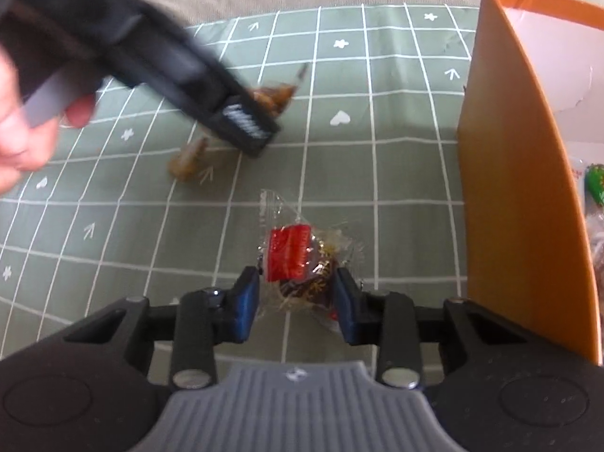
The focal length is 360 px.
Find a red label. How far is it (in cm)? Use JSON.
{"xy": [287, 248], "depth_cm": 14.0}
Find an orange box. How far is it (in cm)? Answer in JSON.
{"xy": [567, 75], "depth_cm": 16.7}
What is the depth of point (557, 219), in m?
0.08
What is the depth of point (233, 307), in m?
0.09
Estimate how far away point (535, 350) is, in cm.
5.7
